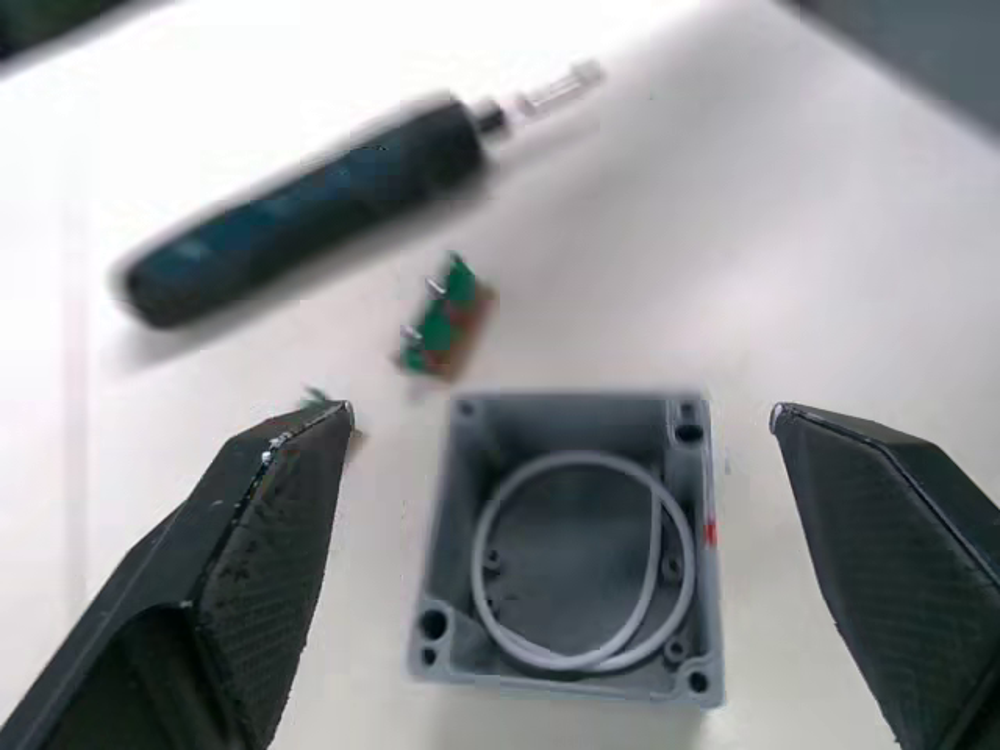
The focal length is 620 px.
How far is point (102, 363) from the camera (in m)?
0.264
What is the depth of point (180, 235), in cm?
25.2
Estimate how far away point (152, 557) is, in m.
0.060
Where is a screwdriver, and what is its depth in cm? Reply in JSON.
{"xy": [207, 266], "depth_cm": 25.2}
